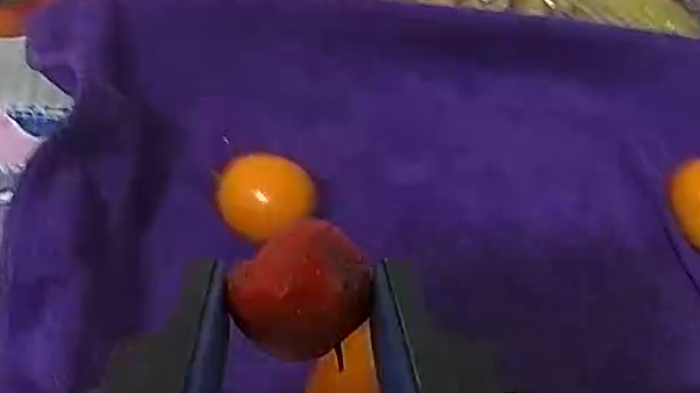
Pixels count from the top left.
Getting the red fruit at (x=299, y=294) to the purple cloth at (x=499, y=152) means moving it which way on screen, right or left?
Right

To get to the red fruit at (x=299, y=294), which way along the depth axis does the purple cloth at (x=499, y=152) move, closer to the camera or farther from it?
Closer

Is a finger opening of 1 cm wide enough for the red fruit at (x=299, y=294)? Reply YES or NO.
NO

